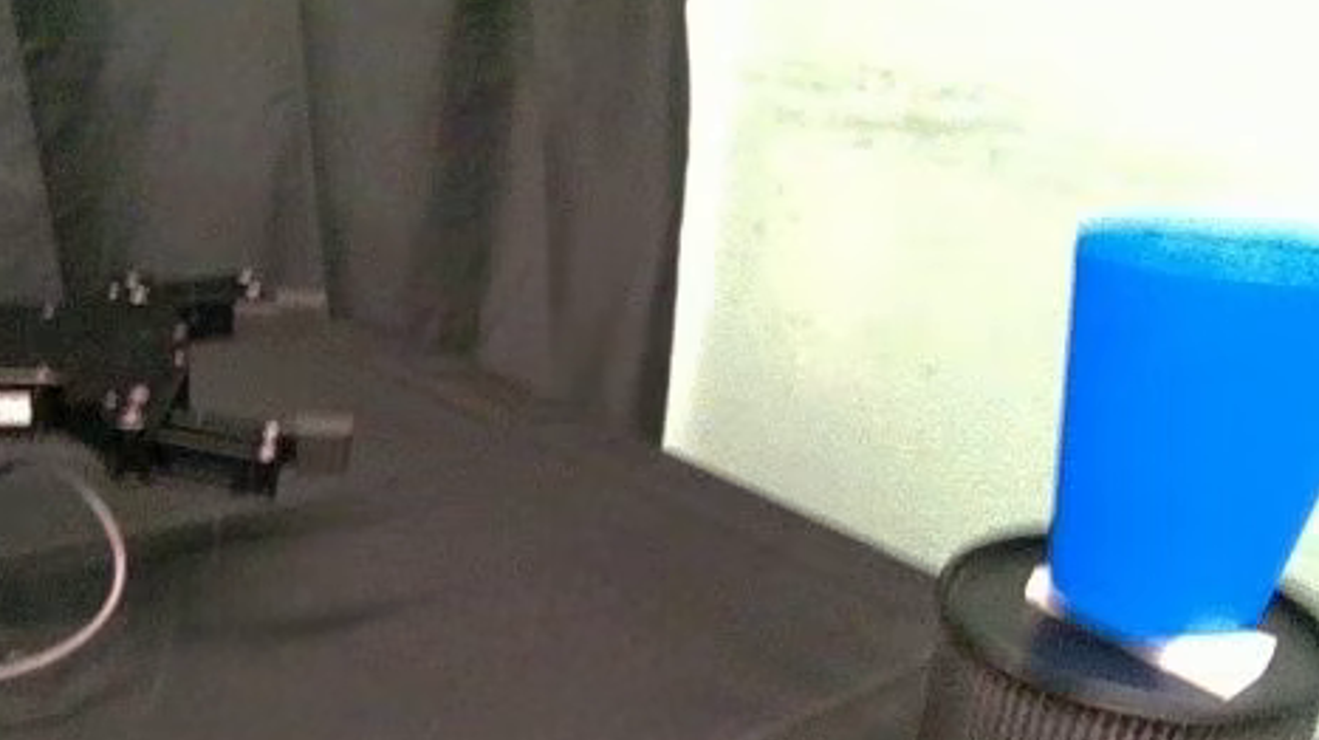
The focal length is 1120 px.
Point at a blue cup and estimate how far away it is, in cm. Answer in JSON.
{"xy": [1218, 464], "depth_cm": 21.7}
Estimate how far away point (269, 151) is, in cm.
81.0
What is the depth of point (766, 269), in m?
0.930
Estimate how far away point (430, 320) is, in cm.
93.3
